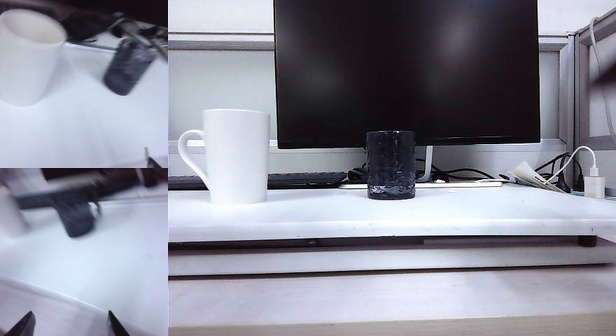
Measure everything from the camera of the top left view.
Along the approach direction, how far must the gripper still advance to reach the white cup at x=28, y=55? Use a full sentence. Projected onto the approach axis, the distance from the fingertips to the white cup at x=28, y=55 comes to 16.6 centimeters.
how much left or right till im lined up with the white cup at x=28, y=55
Use a full sentence. The left/right gap between the gripper fingers and the white cup at x=28, y=55 measures 6.6 centimeters to the left.
Which side of the fingers is the black cup at x=126, y=67 on, and how far over? Use a full sentence. The off-center distance of the black cup at x=126, y=67 from the gripper centerline is 7.8 centimeters to the right.
Along the tool's pointing axis, how far past the tip is the black cup at x=126, y=67? Use a full sentence. Along the gripper's pointing direction, the black cup at x=126, y=67 lies ahead of the fingertips by 28.6 centimeters.
